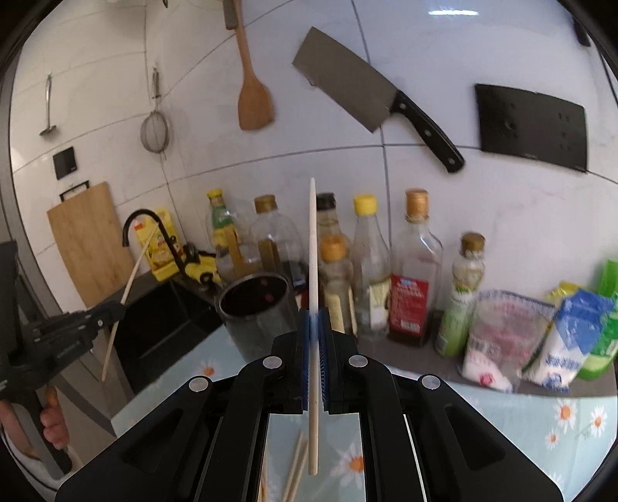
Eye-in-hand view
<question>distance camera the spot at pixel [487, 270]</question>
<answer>28.2 cm.</answer>
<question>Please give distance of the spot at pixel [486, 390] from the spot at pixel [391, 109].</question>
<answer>42.3 cm.</answer>
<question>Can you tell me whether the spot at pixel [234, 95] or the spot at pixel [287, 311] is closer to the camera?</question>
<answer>The spot at pixel [287, 311].</answer>
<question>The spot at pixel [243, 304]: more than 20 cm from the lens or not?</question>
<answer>Yes.</answer>
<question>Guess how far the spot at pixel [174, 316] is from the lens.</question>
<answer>76.5 cm.</answer>
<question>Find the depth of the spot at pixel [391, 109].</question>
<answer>25.4 cm.</answer>
